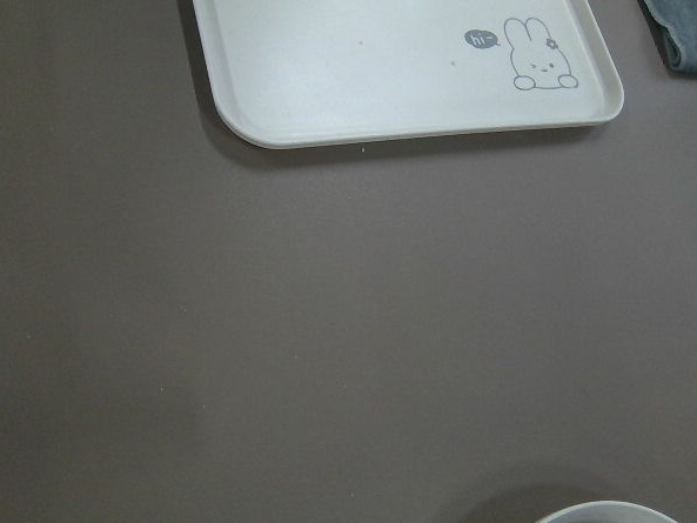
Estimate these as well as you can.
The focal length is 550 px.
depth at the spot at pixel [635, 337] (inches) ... 14.2
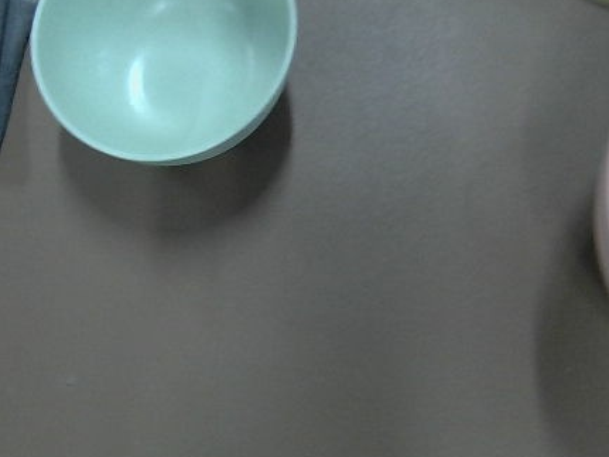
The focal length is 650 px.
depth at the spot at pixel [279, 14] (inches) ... 13.2
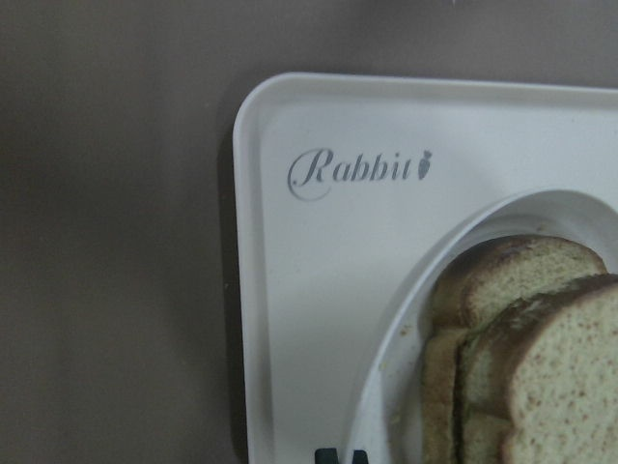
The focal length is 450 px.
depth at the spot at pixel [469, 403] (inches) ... 6.6
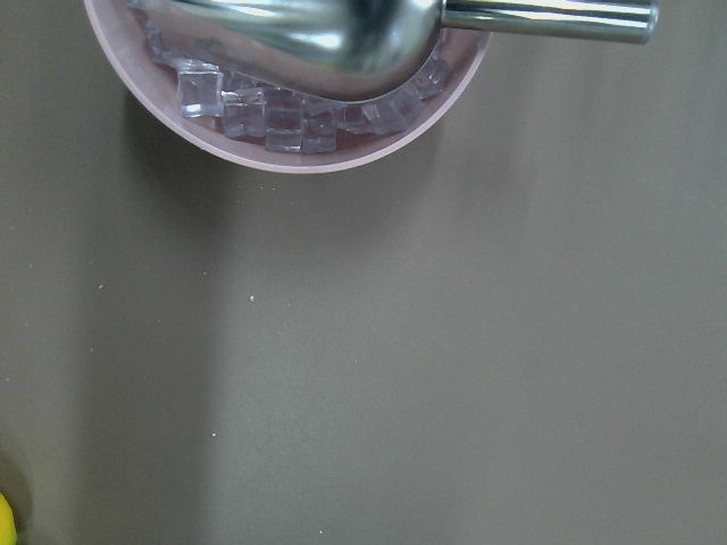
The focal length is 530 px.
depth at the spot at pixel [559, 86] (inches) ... 14.1
